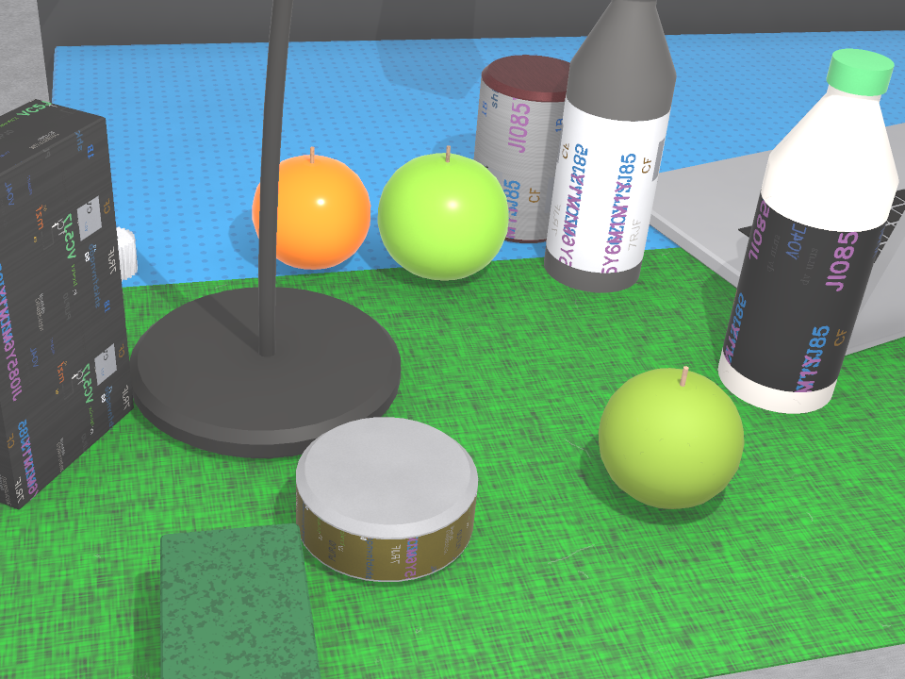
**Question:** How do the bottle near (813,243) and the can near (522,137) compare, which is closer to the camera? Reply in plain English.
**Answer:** Between the bottle near (813,243) and the can near (522,137), the one closer to the camera is the bottle.

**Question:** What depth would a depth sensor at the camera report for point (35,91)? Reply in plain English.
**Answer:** The distance from the camera to point (35,91) comes out to 308.9 centimetres.

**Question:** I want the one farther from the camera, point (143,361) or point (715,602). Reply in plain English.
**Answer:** From the camera's viewpoint, the farther of point (143,361) and point (715,602) is point (143,361).

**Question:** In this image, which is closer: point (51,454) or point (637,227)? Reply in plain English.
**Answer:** Comparing how far point (51,454) and point (637,227) are from the camera, the nearer is point (51,454).

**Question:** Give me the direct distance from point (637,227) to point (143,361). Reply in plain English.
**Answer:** In the real scene, point (637,227) and point (143,361) are separated by 31.4 centimetres, point to point.

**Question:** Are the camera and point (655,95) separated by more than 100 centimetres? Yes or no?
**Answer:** no

